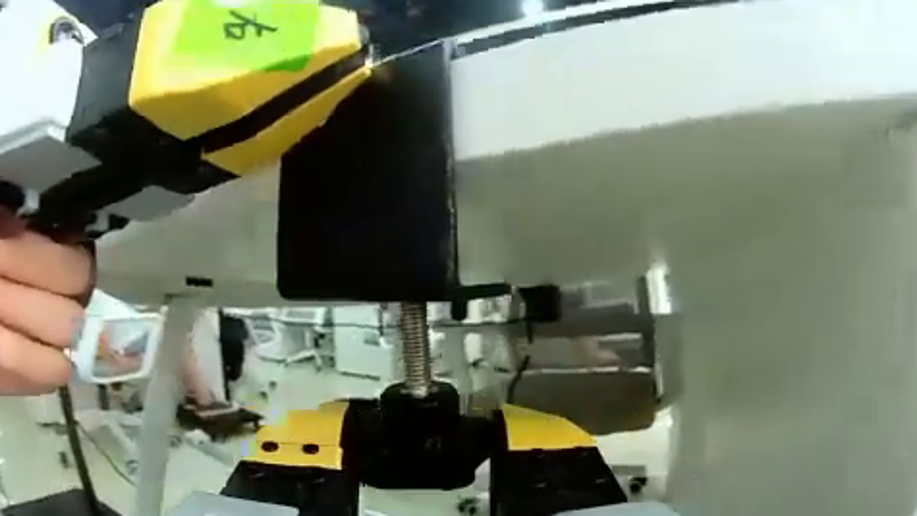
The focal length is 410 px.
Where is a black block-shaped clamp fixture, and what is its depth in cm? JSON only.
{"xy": [367, 192], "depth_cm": 8.5}
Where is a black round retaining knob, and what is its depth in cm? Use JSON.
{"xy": [421, 437], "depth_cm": 9.4}
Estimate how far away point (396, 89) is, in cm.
8.4
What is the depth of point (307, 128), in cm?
9.2
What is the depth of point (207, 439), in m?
1.387
